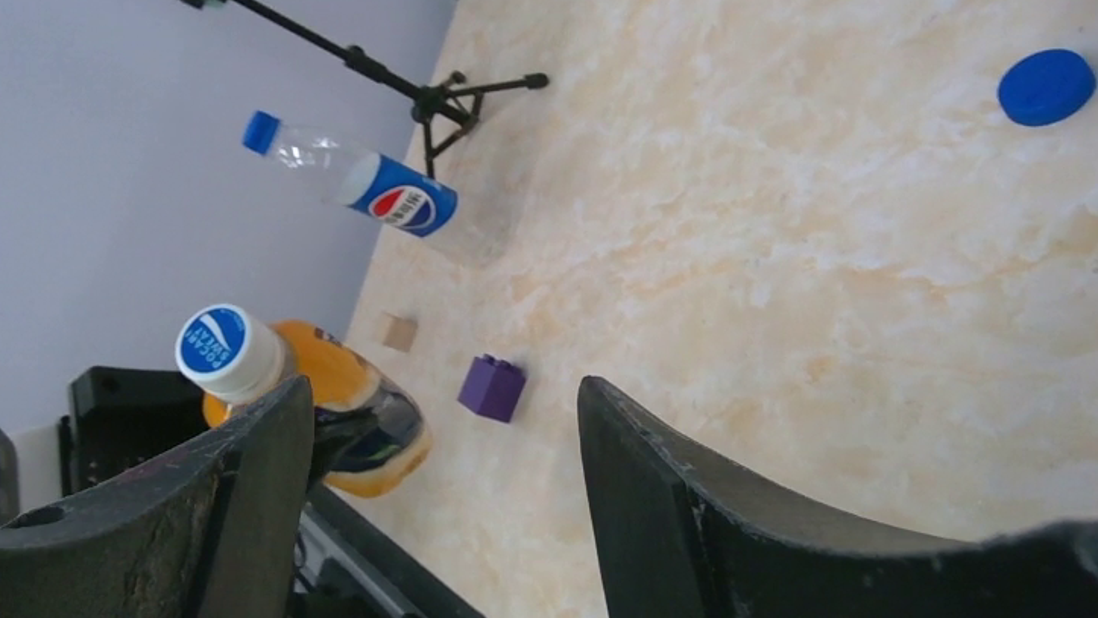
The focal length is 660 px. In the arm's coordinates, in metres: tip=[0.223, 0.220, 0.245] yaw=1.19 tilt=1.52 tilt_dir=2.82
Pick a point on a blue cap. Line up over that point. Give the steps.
Blue cap: pixel (1047, 84)
Spot straight below the gripper: (907, 554)
Gap right in the picture ≈ 0.125 m
Gap up in the picture ≈ 0.160 m
Picture right, in the arm's axes = (cos(yaw), sin(yaw)) = (cos(1.19), sin(1.19)) = (0.372, 0.928)
Picture up, in the arm's axes = (-sin(yaw), cos(yaw)) = (-0.928, 0.372)
Move = gap right × picture right + gap up × picture up = 0.125 × (0.372, 0.928) + 0.160 × (-0.928, 0.372) = (-0.102, 0.176) m
Goal = tip + move = (0.223, 0.220) + (-0.102, 0.176) = (0.121, 0.396) m
Length of the move = √((-0.102)² + 0.176²) = 0.203 m
Lined up already (within 0.02 m)? 0.203 ≥ 0.02, so no
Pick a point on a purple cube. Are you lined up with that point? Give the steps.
Purple cube: pixel (497, 380)
Spot straight below the gripper: (907, 554)
Gap right in the picture ≈ -0.219 m
Gap up in the picture ≈ 0.167 m
Picture right, in the arm's axes = (cos(yaw), sin(yaw)) = (cos(1.19), sin(1.19)) = (0.372, 0.928)
Picture up, in the arm's axes = (-sin(yaw), cos(yaw)) = (-0.928, 0.372)
Move = gap right × picture right + gap up × picture up = -0.219 × (0.372, 0.928) + 0.167 × (-0.928, 0.372) = (-0.236, -0.141) m
Goal = tip + move = (0.223, 0.220) + (-0.236, -0.141) = (-0.013, 0.079) m
Length of the move = √((-0.236)² + (-0.141)²) = 0.275 m
Lined up (within 0.02 m)? 0.275 ≥ 0.02, so no
